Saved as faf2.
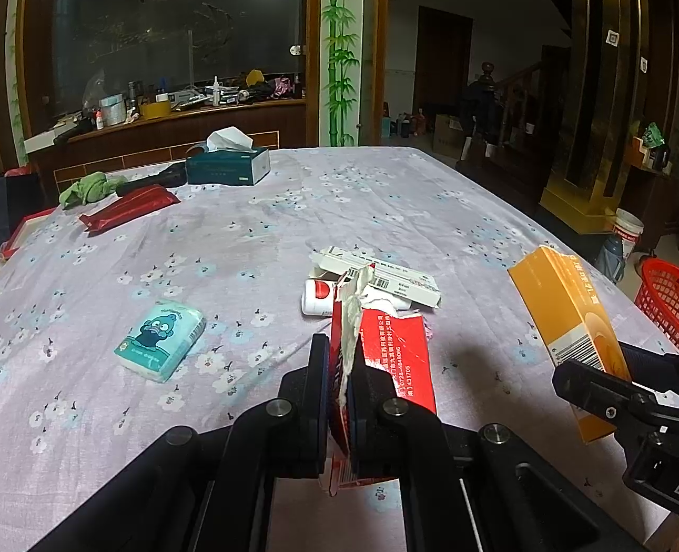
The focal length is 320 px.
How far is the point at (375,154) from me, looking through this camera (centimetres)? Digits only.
71.0
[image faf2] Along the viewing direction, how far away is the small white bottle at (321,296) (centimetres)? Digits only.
25.6
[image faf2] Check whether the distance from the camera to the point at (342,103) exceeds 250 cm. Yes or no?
No.
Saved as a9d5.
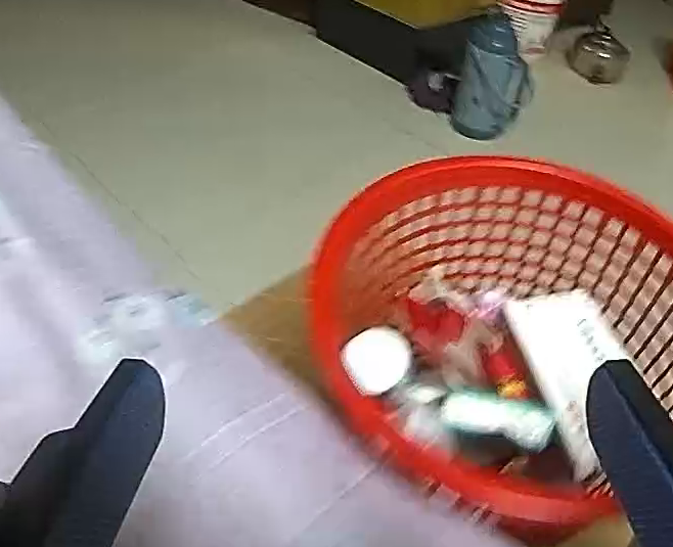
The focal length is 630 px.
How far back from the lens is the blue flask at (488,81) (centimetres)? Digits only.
161.4
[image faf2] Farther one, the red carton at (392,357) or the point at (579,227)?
point at (579,227)
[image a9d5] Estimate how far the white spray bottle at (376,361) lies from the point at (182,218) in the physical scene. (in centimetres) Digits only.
123.7
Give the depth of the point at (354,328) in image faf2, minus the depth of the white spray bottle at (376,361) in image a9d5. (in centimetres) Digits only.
-18.0
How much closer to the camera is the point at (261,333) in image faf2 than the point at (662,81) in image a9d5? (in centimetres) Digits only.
194.6
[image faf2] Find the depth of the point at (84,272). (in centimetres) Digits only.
31.3
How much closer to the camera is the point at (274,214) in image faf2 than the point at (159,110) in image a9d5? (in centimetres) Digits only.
133.3
